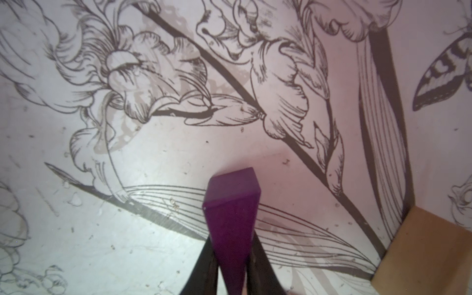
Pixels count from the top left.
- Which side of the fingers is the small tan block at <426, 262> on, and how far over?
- Around 111 mm to the right.
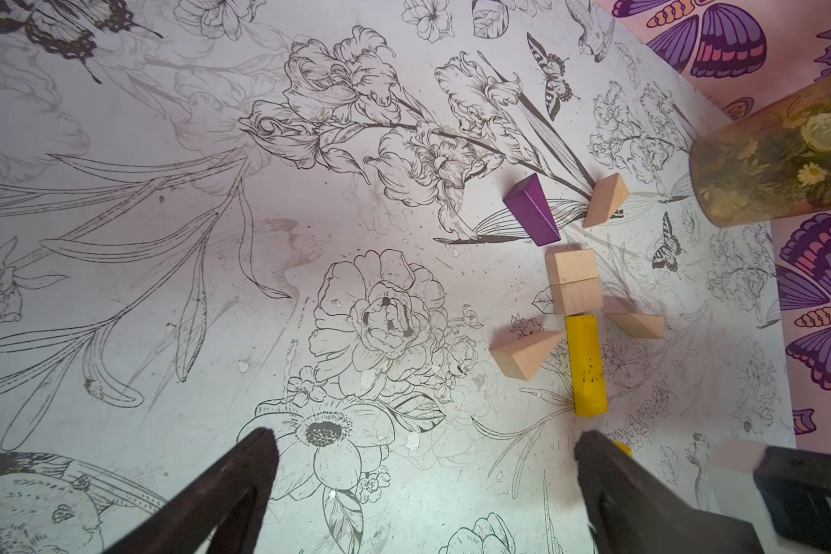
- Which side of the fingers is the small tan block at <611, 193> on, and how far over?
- Around 203 mm to the right.
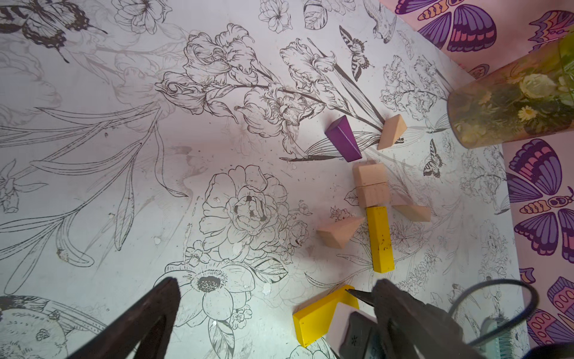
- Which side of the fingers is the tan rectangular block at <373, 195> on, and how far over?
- Around 150 mm to the right.
